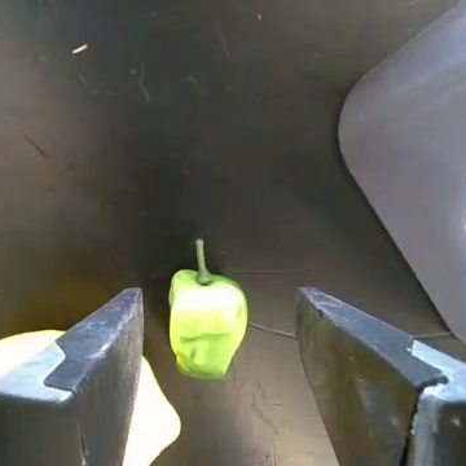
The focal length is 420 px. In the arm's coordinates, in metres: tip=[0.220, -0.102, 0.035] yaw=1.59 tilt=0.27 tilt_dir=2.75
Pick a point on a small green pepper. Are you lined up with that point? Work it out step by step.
Small green pepper: pixel (206, 322)
Spot straight below the gripper: (211, 283)
Offset right in the picture ≈ -0.002 m
Offset up in the picture ≈ -0.011 m
Picture right, in the arm's axes = (cos(yaw), sin(yaw)) = (cos(1.59), sin(1.59)) = (-0.019, 1.000)
Picture up, in the arm's axes = (-sin(yaw), cos(yaw)) = (-1.000, -0.019)
Move = offset right · picture right + offset up · picture up = -0.002 · (-0.019, 1.000) + (-0.011) · (-1.000, -0.019) = (0.011, -0.002) m
New position = tip + move = (0.220, -0.102) + (0.011, -0.002) = (0.231, -0.104) m
Distance to move = √(0.011² + (-0.002)²) = 0.011 m
Lined up (within 0.02 m)? 0.011 < 0.02, so yes
